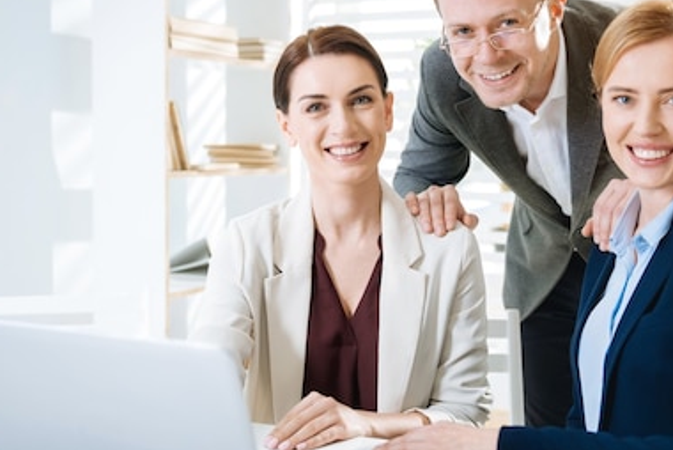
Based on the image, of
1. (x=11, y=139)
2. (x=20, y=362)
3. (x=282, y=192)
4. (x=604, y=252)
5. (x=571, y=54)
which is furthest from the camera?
(x=282, y=192)

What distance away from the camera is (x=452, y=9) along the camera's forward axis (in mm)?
1812

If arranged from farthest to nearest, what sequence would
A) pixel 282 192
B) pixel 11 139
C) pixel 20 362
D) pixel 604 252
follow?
pixel 282 192 → pixel 11 139 → pixel 604 252 → pixel 20 362

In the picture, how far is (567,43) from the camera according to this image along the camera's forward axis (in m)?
1.99

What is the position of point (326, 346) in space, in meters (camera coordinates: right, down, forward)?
(-0.02, 0.21, 1.84)

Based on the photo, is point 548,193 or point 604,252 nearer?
point 604,252

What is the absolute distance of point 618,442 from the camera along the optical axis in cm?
120

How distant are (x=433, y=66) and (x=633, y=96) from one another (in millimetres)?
803

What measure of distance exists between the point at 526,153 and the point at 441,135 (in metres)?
0.20

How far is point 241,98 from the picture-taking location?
4.10 m

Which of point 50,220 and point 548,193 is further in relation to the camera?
point 50,220

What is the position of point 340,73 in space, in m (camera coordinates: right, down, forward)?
(0.01, -0.26, 1.84)

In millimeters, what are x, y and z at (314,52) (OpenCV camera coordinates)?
(-38, -294, 1845)

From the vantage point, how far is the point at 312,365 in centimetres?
184

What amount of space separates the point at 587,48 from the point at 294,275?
69cm

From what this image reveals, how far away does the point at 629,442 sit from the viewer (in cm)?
119

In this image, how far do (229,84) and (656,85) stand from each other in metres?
2.89

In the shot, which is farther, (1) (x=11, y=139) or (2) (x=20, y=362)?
(1) (x=11, y=139)

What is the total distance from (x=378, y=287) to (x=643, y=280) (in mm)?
593

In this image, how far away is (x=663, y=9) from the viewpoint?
1.37m

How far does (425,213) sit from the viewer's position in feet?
6.26

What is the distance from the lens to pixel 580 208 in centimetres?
203

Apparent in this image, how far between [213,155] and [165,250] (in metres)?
0.60
